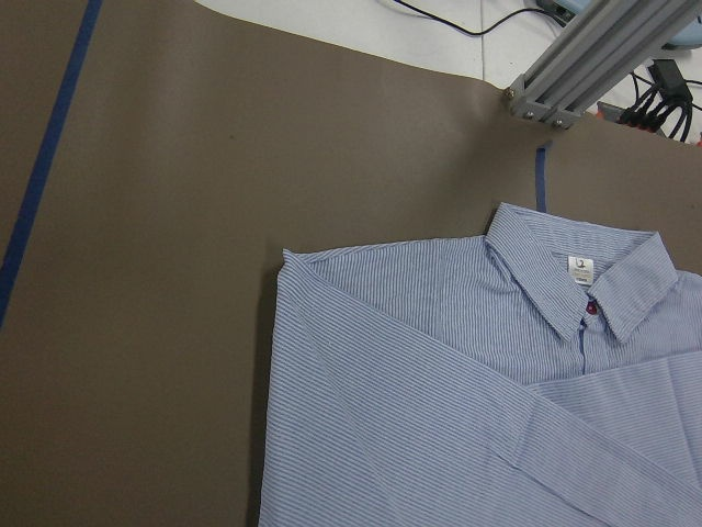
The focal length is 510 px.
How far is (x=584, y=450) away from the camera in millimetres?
392

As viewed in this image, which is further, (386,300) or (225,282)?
(386,300)

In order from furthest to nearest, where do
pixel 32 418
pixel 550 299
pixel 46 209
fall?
1. pixel 550 299
2. pixel 46 209
3. pixel 32 418

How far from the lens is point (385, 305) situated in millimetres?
386

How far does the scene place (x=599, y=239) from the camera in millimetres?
466

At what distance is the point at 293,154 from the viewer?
0.407 metres

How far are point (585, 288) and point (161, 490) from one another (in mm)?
365

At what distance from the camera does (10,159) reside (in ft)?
1.124

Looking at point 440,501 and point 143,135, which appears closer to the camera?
point 440,501

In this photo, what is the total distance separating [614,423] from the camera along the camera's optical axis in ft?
1.336

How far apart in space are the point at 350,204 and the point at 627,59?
252mm

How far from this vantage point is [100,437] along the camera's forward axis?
30.5 cm

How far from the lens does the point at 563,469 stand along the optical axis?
1.252ft

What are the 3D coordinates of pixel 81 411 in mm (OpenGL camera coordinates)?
(-162, -87, -307)

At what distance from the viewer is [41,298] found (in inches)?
12.61

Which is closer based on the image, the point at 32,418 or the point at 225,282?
the point at 32,418

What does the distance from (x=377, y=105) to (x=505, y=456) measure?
0.990ft

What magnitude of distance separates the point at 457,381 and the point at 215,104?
28.4cm

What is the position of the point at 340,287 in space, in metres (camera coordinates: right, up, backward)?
(-0.008, -0.015, -0.379)

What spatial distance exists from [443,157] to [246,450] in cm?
28.8

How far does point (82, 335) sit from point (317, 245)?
169 millimetres

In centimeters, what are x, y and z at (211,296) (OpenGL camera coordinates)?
(-9.7, -2.1, -35.2)

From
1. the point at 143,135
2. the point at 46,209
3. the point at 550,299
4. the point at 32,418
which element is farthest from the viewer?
the point at 550,299
